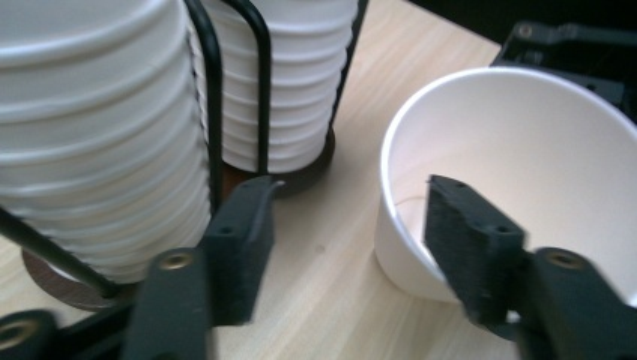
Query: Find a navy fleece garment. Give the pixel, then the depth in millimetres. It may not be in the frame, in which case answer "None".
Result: None
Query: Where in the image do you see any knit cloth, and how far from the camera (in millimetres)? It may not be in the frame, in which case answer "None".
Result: None
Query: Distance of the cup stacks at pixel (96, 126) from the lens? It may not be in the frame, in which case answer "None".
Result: 90 millimetres.
